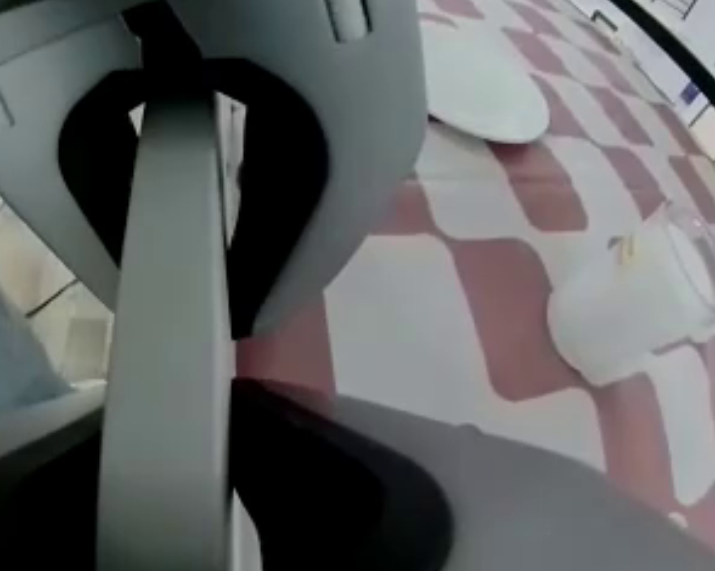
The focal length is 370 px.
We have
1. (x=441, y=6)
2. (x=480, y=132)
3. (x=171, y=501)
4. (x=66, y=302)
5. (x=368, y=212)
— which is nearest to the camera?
(x=171, y=501)

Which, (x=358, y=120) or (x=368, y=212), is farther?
(x=368, y=212)

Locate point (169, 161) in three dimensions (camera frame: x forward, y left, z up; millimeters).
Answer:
(62, 36, 24)

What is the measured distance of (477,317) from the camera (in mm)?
193

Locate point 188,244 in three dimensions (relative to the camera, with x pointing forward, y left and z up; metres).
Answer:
(0.058, 0.028, 0.006)

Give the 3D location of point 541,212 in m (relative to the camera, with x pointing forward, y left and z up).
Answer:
(0.242, -0.119, 0.041)

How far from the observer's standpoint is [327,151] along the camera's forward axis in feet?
0.277

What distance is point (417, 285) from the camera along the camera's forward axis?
188 mm

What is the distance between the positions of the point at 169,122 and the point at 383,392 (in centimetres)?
13.4

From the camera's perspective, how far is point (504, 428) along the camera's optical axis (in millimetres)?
176

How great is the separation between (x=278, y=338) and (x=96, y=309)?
85.6cm

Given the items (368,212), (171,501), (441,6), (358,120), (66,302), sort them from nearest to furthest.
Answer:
(171,501) < (358,120) < (368,212) < (441,6) < (66,302)

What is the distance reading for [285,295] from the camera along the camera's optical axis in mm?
116

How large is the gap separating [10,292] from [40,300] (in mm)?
91

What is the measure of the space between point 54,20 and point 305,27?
0.051 m

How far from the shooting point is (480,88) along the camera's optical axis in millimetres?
278

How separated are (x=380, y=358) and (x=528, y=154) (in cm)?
19.3

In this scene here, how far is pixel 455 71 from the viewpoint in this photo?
279mm

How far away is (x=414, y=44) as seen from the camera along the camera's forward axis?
0.071m

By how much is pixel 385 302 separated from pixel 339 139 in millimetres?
105

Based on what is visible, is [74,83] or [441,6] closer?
[74,83]

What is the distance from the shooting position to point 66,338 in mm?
713

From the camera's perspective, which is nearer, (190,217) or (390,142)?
(190,217)
